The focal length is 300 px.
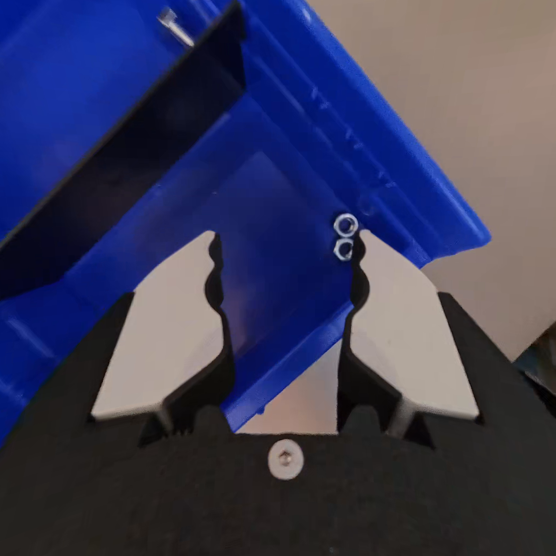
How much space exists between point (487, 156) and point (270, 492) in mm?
246

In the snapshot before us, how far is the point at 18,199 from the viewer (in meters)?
0.210

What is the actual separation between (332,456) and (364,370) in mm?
22

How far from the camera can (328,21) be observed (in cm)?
18.4

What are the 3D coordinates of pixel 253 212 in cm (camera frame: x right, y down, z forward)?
(-1.6, -4.8, 20.9)

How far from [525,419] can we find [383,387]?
0.027 meters

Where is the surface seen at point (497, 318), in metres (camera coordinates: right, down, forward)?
(0.171, 0.030, 0.223)

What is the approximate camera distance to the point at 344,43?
186mm

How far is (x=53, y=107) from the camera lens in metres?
0.197

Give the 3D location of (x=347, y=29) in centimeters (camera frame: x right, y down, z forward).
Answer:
(4.8, -16.9, 18.4)

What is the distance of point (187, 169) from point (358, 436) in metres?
0.197

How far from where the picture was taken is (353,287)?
10.5cm

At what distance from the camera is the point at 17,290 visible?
0.179m

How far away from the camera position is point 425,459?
5.1cm

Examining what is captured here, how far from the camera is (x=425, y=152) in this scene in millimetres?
105

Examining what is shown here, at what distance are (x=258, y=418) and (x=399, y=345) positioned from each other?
0.646ft

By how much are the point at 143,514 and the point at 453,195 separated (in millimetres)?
125

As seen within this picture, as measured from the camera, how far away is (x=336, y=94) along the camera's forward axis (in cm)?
11.4
